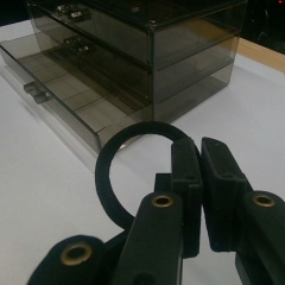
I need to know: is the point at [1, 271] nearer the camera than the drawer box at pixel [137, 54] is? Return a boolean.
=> True
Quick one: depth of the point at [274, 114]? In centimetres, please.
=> Approximately 28.6 cm.
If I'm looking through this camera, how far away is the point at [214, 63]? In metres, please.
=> Approximately 0.271 m.
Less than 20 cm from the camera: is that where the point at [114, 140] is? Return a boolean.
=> True
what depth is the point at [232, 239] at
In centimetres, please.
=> Approximately 7.3 cm.
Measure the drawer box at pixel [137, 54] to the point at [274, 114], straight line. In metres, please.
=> Approximately 0.176 m.
